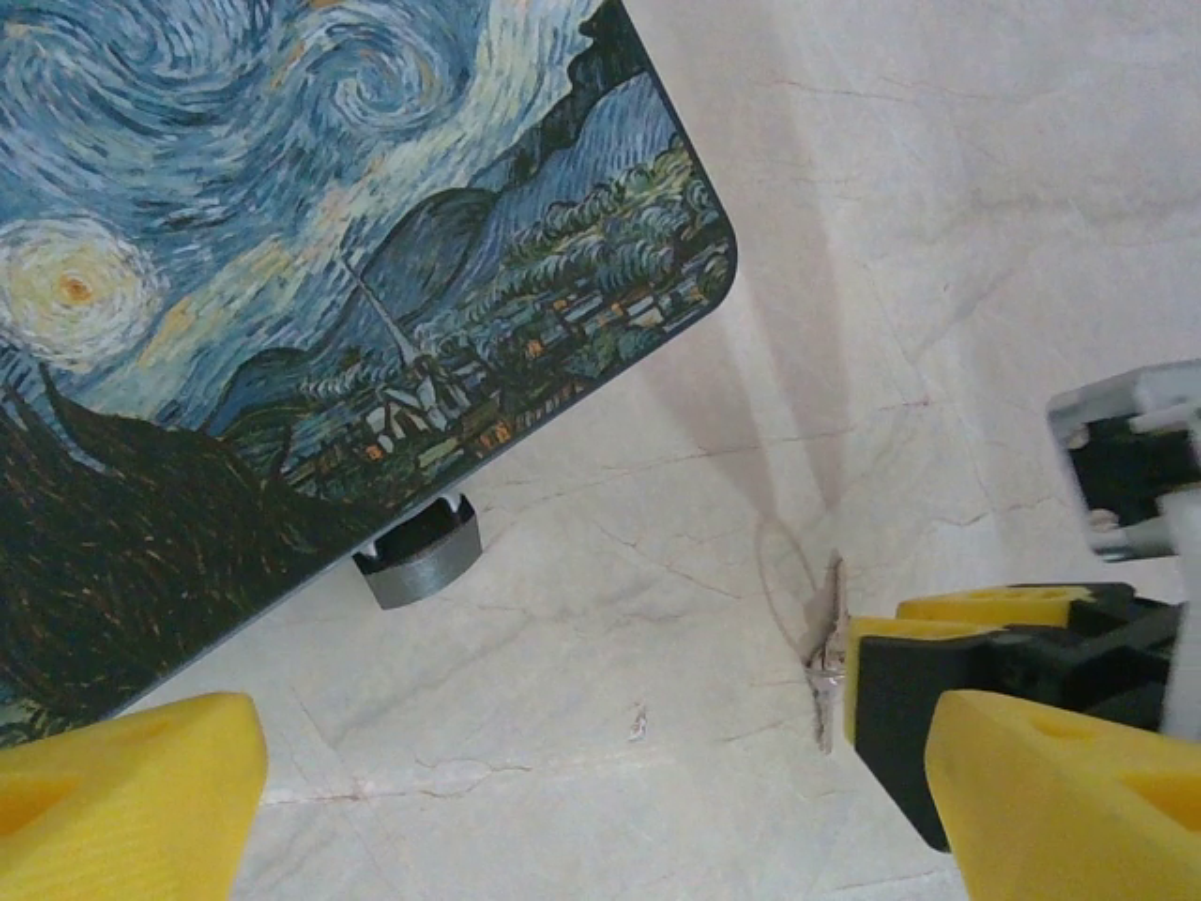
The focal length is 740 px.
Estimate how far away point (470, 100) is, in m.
0.13
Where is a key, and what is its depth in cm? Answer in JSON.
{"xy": [826, 648], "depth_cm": 26.7}
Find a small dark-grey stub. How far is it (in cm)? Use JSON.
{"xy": [415, 554], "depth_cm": 18.1}
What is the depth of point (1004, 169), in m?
0.29
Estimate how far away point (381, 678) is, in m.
0.21
